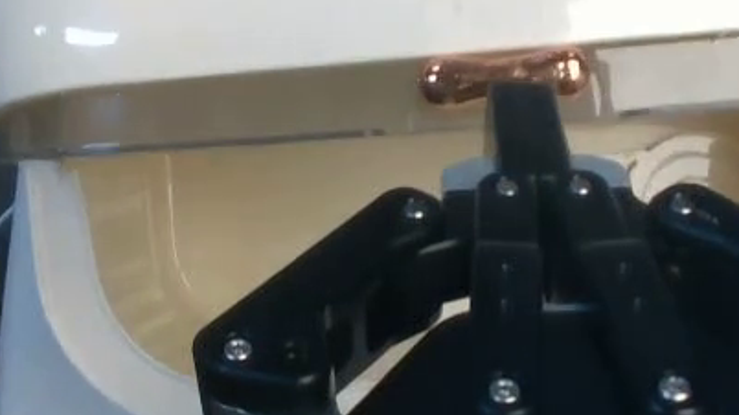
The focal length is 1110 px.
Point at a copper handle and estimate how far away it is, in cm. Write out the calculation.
Location: (451, 79)
Endpoints: (419, 83), (588, 70)
Apparent span = √((588 − 419)² + (83 − 70)²) = 169 px
True span ≈ 4.3 cm
Depth = focal length × true span ÷ apparent span = 1110 × 4.3 ÷ 169 = 28.2 cm
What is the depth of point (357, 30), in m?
0.291
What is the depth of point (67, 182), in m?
0.425
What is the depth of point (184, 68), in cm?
29.5
